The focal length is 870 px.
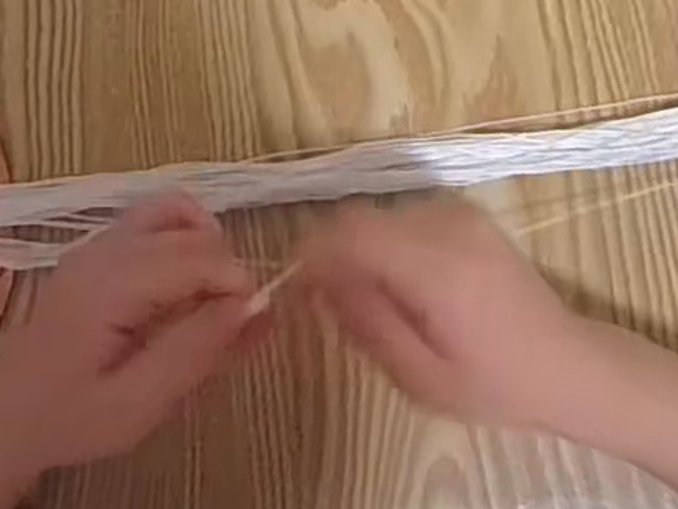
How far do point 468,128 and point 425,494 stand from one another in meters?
0.154

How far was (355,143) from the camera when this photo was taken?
0.379 meters

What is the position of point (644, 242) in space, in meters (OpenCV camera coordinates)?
(0.127, -0.006, 0.380)

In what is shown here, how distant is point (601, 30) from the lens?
15.09 inches

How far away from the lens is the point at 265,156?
1.246 feet

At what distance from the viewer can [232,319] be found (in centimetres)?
29.0

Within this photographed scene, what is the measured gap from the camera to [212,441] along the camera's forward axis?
1.240 feet

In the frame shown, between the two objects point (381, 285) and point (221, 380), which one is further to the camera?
point (221, 380)

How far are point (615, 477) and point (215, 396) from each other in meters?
0.168

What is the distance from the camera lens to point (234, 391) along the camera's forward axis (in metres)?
0.378

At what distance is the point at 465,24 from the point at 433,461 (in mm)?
187

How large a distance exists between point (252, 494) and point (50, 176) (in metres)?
0.163

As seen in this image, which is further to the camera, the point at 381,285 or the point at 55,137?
the point at 55,137

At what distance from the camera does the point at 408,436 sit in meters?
0.377

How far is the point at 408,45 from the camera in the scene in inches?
15.03

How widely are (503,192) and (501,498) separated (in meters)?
0.127

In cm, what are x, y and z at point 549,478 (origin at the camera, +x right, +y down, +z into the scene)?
(8.5, 9.1, 37.8)

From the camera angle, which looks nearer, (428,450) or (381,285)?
(381,285)

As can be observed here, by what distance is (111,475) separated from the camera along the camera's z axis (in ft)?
1.238

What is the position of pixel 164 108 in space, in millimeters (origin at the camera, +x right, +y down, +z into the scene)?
(-79, -65, 381)

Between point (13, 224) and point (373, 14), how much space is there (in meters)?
0.184
